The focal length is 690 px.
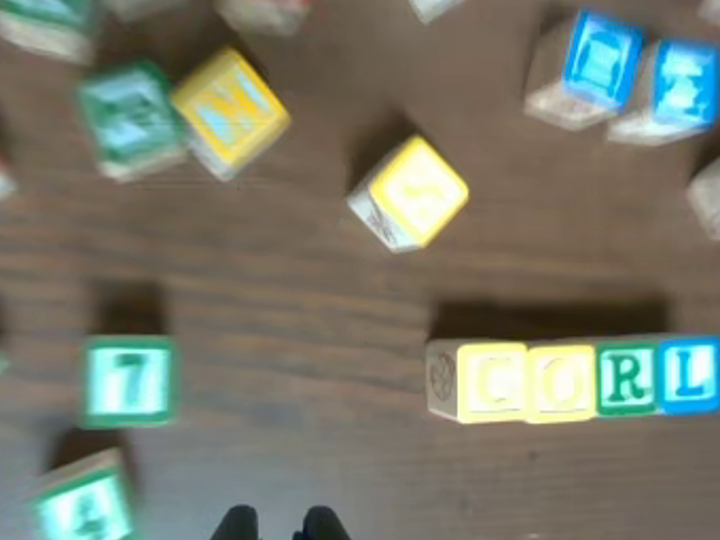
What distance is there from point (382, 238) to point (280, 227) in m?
0.04

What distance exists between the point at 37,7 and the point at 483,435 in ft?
0.80

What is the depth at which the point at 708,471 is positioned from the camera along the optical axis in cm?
34.3

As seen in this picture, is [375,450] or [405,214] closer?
[405,214]

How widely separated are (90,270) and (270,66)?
0.11 metres

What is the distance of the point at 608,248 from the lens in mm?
330

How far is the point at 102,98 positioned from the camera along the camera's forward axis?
0.23 m

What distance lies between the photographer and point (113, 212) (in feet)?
0.85

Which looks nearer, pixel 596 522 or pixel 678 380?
pixel 678 380

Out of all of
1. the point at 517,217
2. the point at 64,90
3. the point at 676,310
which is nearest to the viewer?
the point at 64,90

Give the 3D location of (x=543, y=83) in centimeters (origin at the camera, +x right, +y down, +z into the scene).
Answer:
(7.6, -7.8, 30.6)

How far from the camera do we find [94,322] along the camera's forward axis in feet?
0.84

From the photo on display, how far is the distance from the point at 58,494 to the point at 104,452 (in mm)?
29

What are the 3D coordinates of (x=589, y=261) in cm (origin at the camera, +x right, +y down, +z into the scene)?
(10.2, -0.3, 32.6)

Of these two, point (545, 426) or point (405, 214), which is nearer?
point (405, 214)

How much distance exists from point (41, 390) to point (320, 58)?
175mm

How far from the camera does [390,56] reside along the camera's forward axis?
0.30 m

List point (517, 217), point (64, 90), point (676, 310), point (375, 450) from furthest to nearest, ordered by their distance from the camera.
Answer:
1. point (676, 310)
2. point (517, 217)
3. point (375, 450)
4. point (64, 90)

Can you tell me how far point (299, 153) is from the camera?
0.935ft

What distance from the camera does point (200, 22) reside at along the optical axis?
274 mm

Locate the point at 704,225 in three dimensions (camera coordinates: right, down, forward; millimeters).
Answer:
(161, -20, 347)

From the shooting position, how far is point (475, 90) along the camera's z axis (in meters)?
0.31

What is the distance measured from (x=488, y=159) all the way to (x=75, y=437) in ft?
0.68
